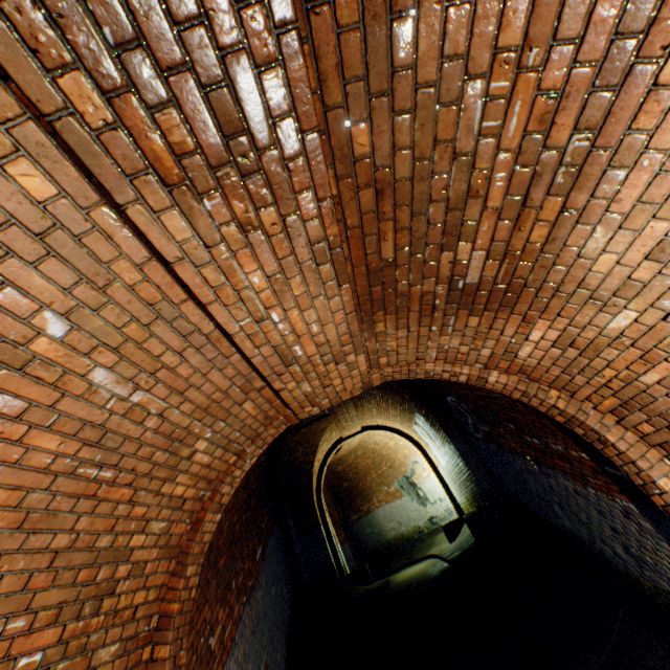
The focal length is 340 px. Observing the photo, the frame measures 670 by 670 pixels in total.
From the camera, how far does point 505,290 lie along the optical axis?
2293mm

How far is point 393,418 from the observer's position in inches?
473

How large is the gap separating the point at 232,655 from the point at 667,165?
562 centimetres

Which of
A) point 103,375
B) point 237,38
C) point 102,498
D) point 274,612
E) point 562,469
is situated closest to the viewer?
point 237,38

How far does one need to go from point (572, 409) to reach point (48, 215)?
3748mm

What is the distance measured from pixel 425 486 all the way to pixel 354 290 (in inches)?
539

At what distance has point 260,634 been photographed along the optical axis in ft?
15.2

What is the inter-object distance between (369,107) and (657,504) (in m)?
3.63

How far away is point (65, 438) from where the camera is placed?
1.72 metres

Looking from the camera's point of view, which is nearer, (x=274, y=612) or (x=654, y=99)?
(x=654, y=99)

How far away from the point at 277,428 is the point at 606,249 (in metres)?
2.99

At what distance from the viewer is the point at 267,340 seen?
2.21 m

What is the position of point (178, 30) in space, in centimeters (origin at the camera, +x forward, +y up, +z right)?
(95, 86, -44)

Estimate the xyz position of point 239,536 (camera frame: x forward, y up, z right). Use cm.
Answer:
(507, -305, -145)

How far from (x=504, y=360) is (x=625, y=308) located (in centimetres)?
112

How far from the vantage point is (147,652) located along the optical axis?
2.54 metres

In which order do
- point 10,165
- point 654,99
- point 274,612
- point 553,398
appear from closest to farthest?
1. point 10,165
2. point 654,99
3. point 553,398
4. point 274,612

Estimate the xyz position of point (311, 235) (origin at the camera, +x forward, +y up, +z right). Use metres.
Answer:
(1.69, 0.50, -0.12)

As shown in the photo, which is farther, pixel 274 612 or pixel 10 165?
pixel 274 612

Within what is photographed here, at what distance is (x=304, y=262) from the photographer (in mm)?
1808

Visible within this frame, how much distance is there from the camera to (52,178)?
1.16 m

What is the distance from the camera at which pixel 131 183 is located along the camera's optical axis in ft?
3.92

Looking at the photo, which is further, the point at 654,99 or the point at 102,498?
the point at 102,498
